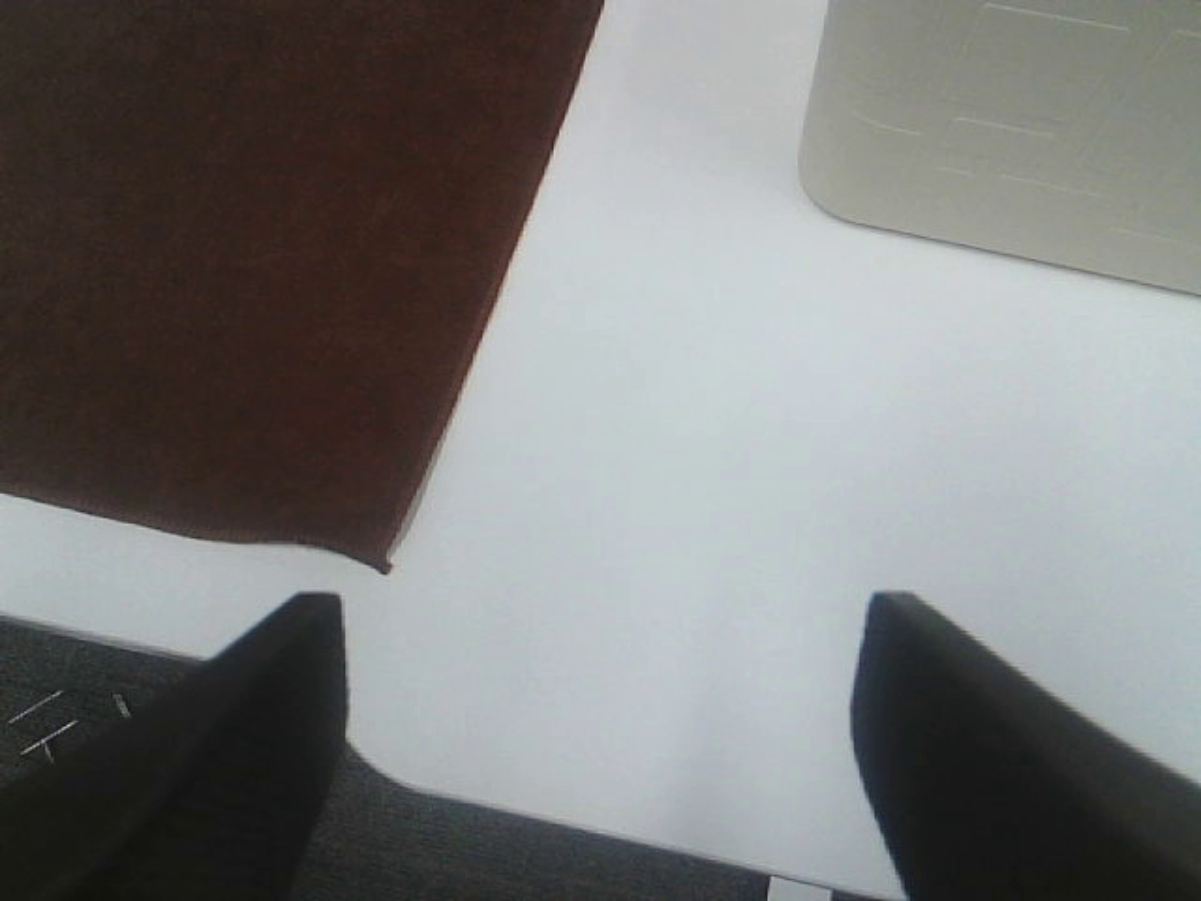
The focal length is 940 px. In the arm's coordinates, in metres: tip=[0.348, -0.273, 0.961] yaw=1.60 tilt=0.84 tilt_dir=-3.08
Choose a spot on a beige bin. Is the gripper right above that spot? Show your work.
Beige bin: at (1014, 134)
Where the gripper would land: (602, 811)
Offset right in the picture ~ 0.150 m
Offset up in the picture ~ 0.221 m
Picture right, in the arm's axes = (cos(yaw), sin(yaw)) = (cos(1.60), sin(1.60)) = (-0.029, 1.000)
Picture up, in the arm's axes = (-sin(yaw), cos(yaw)) = (-1.000, -0.029)
Move = offset right * picture right + offset up * picture up = 0.150 * (-0.029, 1.000) + 0.221 * (-1.000, -0.029) = (-0.225, 0.144) m
New position = tip + move = (0.348, -0.273) + (-0.225, 0.144) = (0.123, -0.129) m
Distance to move = sqrt((-0.225)**2 + 0.144**2) = 0.267 m
Lined up (within 0.02 m)? 0.267 >= 0.02, so no
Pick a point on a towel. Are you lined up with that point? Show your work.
Towel: at (244, 265)
Where the gripper would land: (602, 811)
Offset right in the picture ~ -0.155 m
Offset up in the picture ~ 0.219 m
Picture right, in the arm's axes = (cos(yaw), sin(yaw)) = (cos(1.60), sin(1.60)) = (-0.029, 1.000)
Picture up, in the arm's axes = (-sin(yaw), cos(yaw)) = (-1.000, -0.029)
Move = offset right * picture right + offset up * picture up = -0.155 * (-0.029, 1.000) + 0.219 * (-1.000, -0.029) = (-0.215, -0.161) m
New position = tip + move = (0.348, -0.273) + (-0.215, -0.161) = (0.133, -0.434) m
Distance to move = sqrt((-0.215)**2 + (-0.161)**2) = 0.269 m
Lined up (within 0.02 m)? 0.269 >= 0.02, so no
